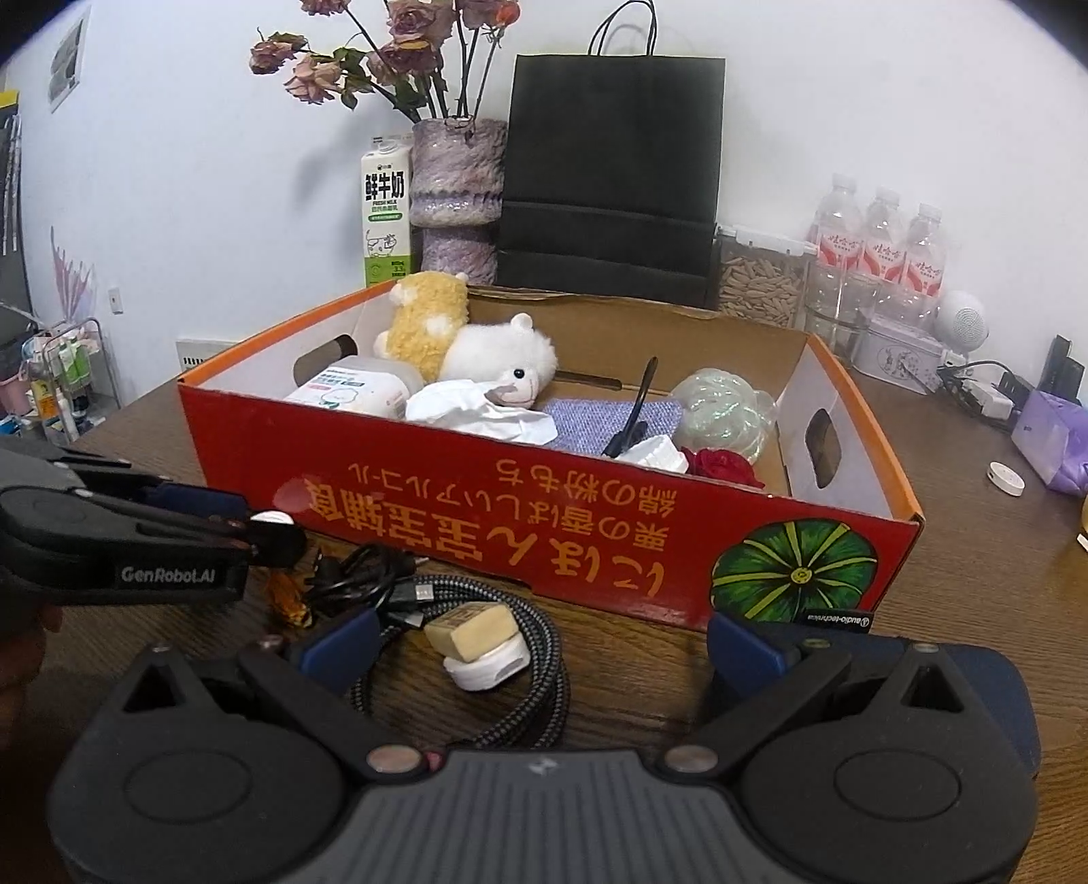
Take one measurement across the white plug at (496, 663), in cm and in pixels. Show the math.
Real size ≈ 2.7 cm
Edges: (452, 678), (530, 653)
Size in the image = √((530 - 452)² + (678 - 653)²) = 82 px
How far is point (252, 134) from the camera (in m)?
0.676
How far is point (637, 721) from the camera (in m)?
0.157
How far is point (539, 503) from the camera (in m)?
0.173
